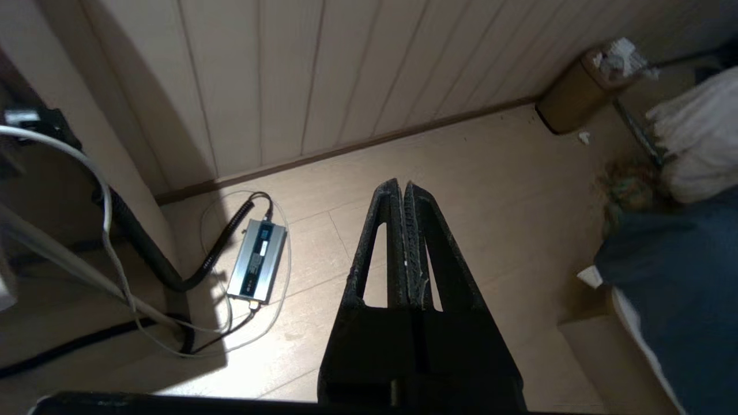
What depth would a depth sensor at the camera report for pixel (689, 337)? No need to be exact. Tell me briefly.
Estimated at 823 mm.
At what distance from the camera does pixel (597, 384) appear? No need to be exact. Tell me briefly.
1117 mm from the camera.
How far is pixel (144, 142) from me, looking through this camera? No need to be exact. Answer in a sentence.
It's about 714 mm away.
What's the depth of pixel (650, 370) in this frame? No need to be exact. Tell me briefly.
Looks like 960 mm.
